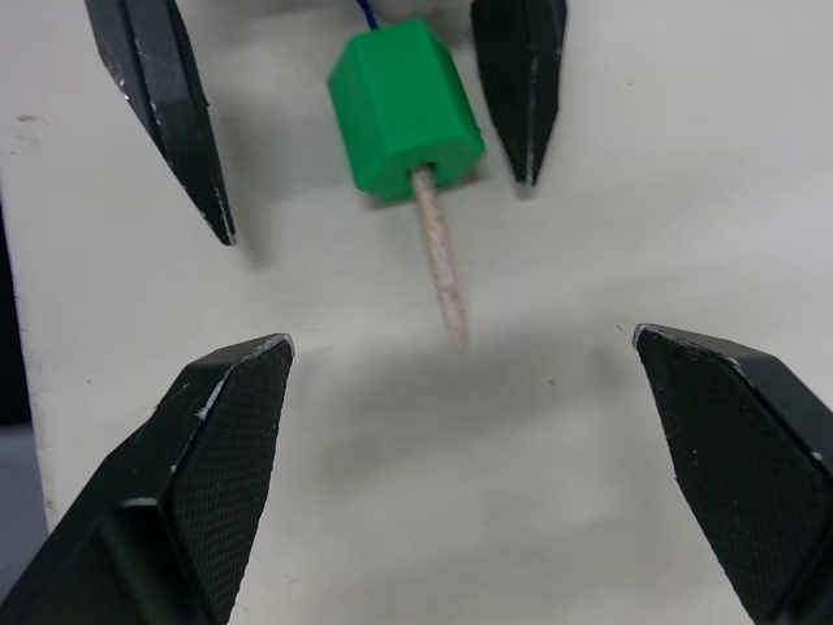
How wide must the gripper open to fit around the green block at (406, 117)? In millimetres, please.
My estimate is 30mm.
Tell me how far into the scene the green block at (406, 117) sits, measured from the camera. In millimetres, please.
That's 110mm.
